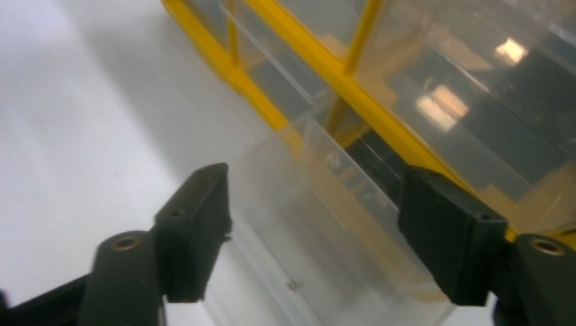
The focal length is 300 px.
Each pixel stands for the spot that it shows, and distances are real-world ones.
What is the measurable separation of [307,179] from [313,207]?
0.078ft

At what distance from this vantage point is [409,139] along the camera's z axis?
14.6 cm

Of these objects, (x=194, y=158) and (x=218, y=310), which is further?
(x=194, y=158)

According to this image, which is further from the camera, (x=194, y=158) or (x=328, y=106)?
(x=194, y=158)

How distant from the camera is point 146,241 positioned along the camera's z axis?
0.210 ft

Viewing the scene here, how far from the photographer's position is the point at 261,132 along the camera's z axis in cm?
27.6

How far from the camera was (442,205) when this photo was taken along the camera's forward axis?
0.248ft

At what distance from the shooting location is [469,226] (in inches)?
2.58

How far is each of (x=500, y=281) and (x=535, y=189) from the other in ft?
0.227

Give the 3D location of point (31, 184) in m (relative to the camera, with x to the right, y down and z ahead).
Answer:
(-0.203, 0.016, 0.233)

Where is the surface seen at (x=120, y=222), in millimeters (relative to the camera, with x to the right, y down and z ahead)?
(-129, 45, 226)

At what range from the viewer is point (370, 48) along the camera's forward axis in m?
0.141

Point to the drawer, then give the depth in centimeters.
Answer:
(326, 245), 23.5 centimeters

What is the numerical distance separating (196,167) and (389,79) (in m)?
0.175

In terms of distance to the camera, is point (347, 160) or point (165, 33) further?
point (165, 33)

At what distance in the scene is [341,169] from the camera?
17.5 cm

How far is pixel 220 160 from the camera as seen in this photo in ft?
0.848

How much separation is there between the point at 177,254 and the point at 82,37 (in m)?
0.344
